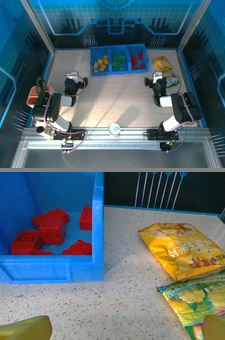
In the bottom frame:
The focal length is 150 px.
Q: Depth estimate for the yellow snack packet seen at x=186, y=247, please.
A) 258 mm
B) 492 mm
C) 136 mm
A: A) 258 mm
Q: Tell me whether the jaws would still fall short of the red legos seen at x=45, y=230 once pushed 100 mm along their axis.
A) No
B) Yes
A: B) Yes
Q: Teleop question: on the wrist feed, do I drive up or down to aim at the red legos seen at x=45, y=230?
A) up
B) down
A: A) up
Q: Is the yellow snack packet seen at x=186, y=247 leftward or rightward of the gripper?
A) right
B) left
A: A) right
